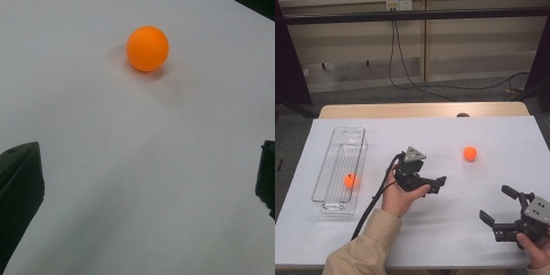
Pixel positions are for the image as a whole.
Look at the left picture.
the ball at pixel (x=147, y=48) breadth: 3.9cm
the ball at pixel (x=147, y=48) distance from lens: 21.6cm
